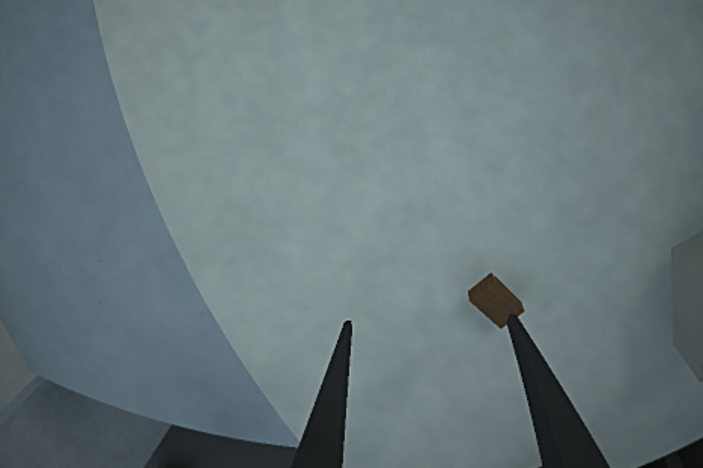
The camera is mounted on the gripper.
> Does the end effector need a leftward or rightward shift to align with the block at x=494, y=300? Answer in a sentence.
It's right for the block at x=494, y=300.
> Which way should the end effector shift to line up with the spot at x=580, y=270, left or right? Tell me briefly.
Right.
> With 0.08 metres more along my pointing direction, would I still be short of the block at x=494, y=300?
no
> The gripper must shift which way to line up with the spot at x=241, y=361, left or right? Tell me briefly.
Left, that's it.
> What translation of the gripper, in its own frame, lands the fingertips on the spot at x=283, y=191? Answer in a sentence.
Move 0.072 metres to the left, 0.022 metres up and 0.070 metres forward.
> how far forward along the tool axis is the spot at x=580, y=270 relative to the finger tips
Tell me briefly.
0.046 metres from the fingertips.
